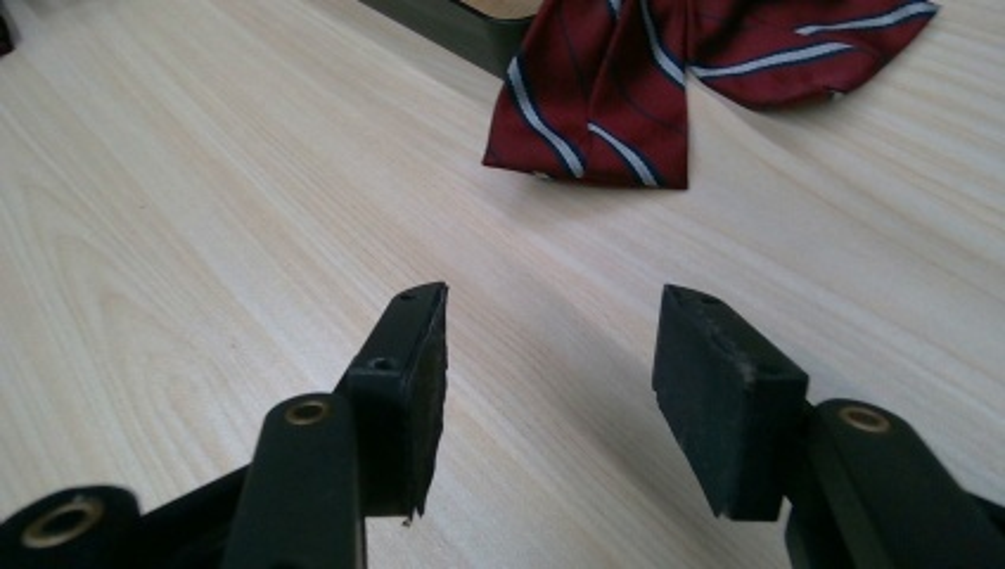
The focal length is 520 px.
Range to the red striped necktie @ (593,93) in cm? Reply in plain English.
16.5 cm from the camera.
